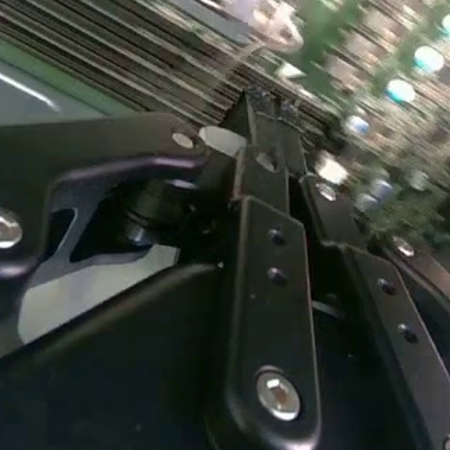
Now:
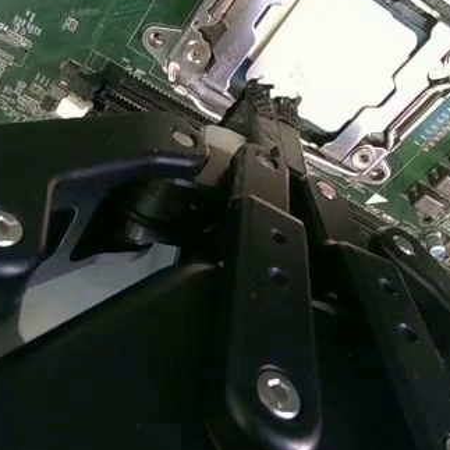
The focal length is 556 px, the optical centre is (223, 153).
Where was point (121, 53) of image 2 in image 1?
out of view
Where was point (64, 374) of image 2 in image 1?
on the gripper
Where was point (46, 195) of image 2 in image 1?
on the gripper
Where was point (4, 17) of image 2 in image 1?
out of view
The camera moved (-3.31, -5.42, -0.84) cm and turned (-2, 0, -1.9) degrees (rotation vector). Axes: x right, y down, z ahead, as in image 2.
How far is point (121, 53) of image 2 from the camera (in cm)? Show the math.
In image 1: out of view, so can't triangulate
Depth by eye ≈ 18.2 cm
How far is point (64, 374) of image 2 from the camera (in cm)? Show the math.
In image 1: it moves with the camera, so can't triangulate
Depth by eye ≈ 6.0 cm
